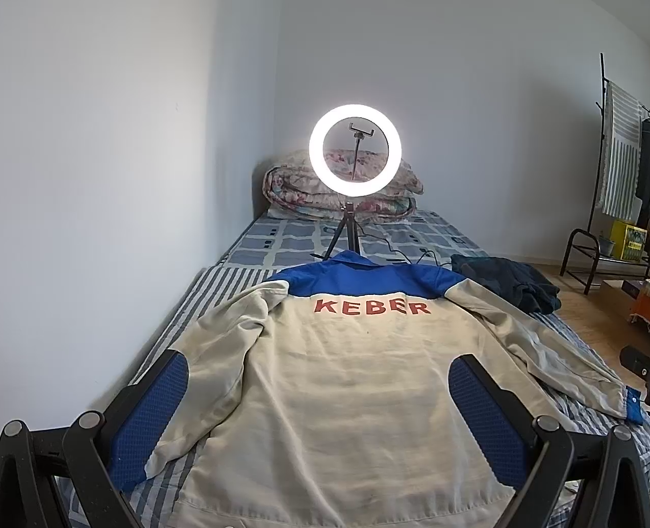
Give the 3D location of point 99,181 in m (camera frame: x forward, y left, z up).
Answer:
(0.386, 0.352, 0.130)

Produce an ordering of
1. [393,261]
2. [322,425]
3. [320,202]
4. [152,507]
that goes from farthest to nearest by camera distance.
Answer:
[320,202], [393,261], [322,425], [152,507]

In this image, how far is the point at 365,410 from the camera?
0.420 m

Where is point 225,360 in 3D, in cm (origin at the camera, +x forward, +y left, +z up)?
(46.8, 15.8, -15.5)

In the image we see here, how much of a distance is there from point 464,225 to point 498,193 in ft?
1.198

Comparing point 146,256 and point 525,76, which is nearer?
point 146,256

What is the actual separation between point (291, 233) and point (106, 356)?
1.018 metres

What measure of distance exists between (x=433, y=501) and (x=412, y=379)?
0.761ft

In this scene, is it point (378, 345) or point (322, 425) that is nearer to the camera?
point (322, 425)

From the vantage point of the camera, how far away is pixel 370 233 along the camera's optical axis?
1412 millimetres

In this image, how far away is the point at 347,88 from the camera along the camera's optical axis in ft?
5.927

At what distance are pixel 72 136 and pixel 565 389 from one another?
926 millimetres

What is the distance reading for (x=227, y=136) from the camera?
3.407ft

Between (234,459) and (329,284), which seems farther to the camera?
(329,284)

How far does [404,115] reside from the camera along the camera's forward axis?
1848 mm

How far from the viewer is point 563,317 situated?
4.407ft

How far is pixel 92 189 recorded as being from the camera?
371 mm

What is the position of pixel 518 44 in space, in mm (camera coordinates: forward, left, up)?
(1601, -1496, 1670)

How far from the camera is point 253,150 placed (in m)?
1.450

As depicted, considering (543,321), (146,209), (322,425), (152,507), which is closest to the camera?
(152,507)

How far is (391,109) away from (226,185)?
130.9cm

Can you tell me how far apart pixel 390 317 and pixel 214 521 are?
544 mm

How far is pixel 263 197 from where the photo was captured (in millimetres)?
1756
